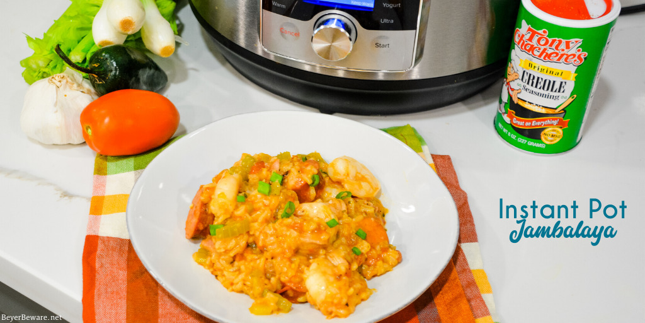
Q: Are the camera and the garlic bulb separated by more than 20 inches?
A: yes
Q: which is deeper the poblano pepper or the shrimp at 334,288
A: poblano pepper
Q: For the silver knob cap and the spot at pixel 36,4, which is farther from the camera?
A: spot at pixel 36,4
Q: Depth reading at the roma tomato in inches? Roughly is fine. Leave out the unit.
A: 27
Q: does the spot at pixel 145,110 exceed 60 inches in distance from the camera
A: no
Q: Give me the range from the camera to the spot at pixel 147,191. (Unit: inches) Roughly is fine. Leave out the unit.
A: 25
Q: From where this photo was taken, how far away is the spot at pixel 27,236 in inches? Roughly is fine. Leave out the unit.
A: 26
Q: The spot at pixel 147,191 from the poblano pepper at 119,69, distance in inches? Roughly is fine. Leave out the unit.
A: 6
